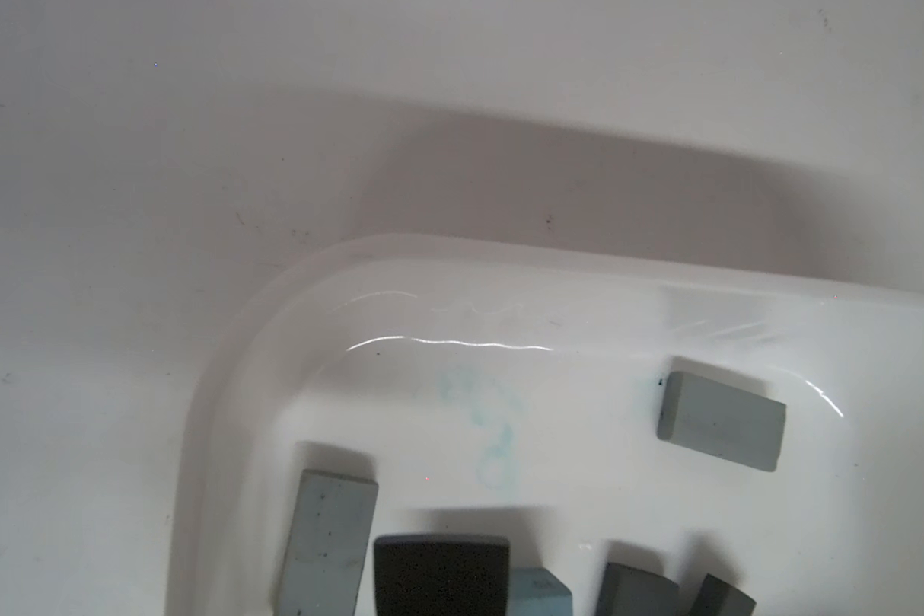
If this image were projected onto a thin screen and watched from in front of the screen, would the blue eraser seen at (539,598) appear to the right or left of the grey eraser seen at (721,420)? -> left
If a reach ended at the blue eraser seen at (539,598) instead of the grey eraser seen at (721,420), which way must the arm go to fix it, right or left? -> right
